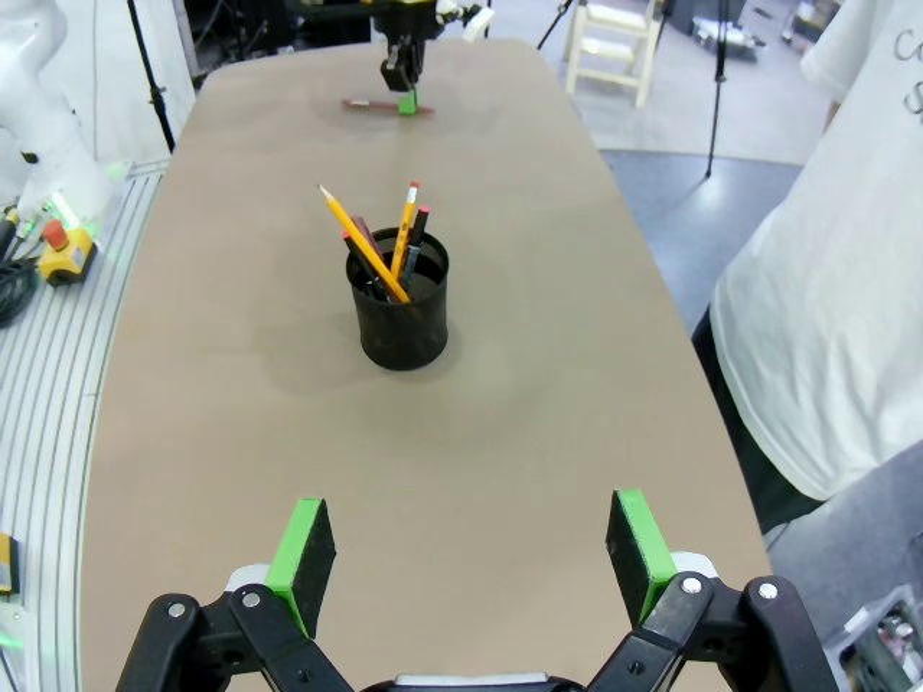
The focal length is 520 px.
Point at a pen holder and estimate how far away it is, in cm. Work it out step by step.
Position in the image: (405, 335)
Opposite edges: (358, 314), (446, 295)
Size in pixels = √((446 - 358)² + (314 - 295)²) = 90 px
Actual size ≈ 7.5 cm
Depth = focal length · actual size / size in pixels = 520 · 7.5 / 90 = 43.3 cm
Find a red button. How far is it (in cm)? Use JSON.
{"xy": [55, 237], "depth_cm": 62.3}
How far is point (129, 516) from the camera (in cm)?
38.2
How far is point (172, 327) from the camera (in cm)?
48.7
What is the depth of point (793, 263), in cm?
48.1
